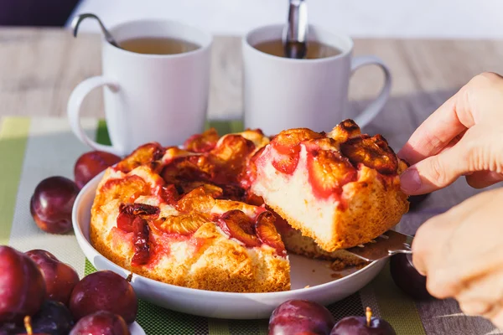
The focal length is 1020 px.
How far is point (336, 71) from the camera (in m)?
0.857
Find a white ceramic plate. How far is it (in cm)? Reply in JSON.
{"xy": [225, 301], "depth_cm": 65.6}
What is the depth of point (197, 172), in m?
0.764
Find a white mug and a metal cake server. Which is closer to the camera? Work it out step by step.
White mug: pixel (303, 85), depth ~ 85.1 cm
Metal cake server: pixel (384, 246), depth ~ 70.7 cm
Compare the depths: 70.7 < 85.1
Closer: metal cake server
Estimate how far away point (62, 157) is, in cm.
89.3
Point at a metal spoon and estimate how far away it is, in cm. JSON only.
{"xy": [103, 28], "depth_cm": 86.6}
